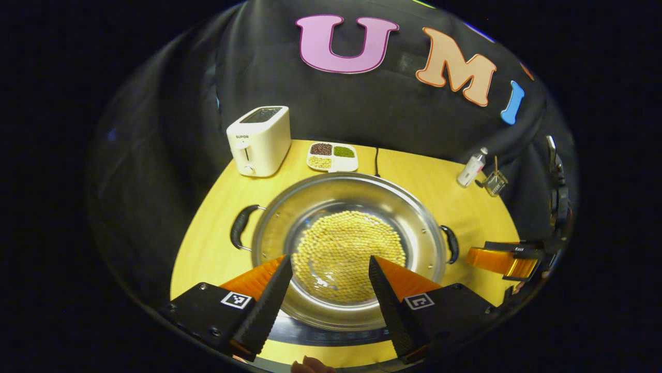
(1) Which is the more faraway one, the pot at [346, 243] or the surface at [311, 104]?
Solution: the surface at [311, 104]
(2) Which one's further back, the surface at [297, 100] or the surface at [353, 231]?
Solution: the surface at [297, 100]
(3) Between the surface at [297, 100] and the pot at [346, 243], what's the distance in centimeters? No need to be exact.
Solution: around 49 cm
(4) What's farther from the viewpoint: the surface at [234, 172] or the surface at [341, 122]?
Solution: the surface at [341, 122]
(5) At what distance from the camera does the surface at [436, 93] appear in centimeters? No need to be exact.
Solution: around 37 cm
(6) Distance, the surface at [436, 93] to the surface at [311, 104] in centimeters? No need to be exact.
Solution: around 42 cm
